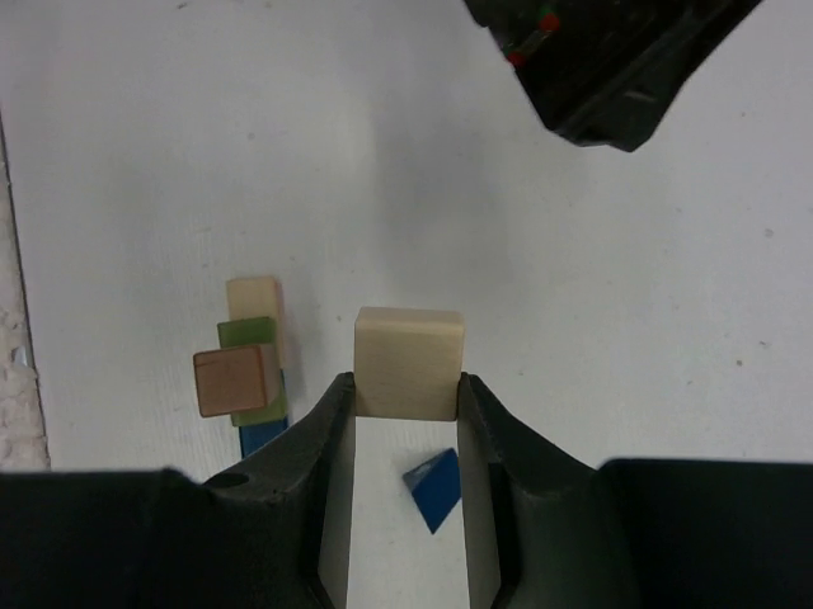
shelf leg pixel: Can't see any shelf leg.
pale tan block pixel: (408, 362)
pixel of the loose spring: Loose spring not visible.
